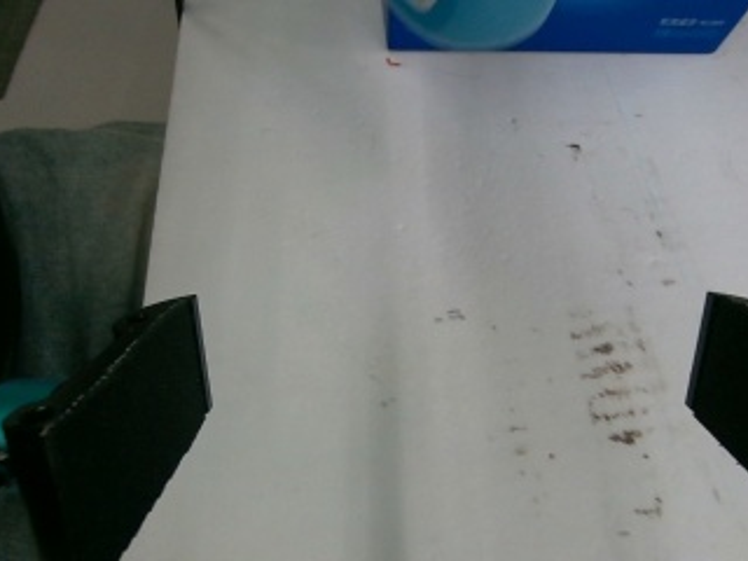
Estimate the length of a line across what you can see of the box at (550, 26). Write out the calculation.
Actual size ≈ 24.2 cm
Opposite edges: (386, 26), (732, 26)
Size in pixels = 732 - 386 = 346 px
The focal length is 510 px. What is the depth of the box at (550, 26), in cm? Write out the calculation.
Distance from the camera = focal length × actual size / size in pixels = 510 × 24.2 / 346 = 35.7 cm
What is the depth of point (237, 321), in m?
0.264
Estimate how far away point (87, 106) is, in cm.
111.3
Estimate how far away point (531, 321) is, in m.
0.273
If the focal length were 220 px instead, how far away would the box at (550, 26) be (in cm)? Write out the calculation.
Distance from the camera = focal length × actual size / size in pixels = 220 × 24.2 / 346 = 15.4 cm
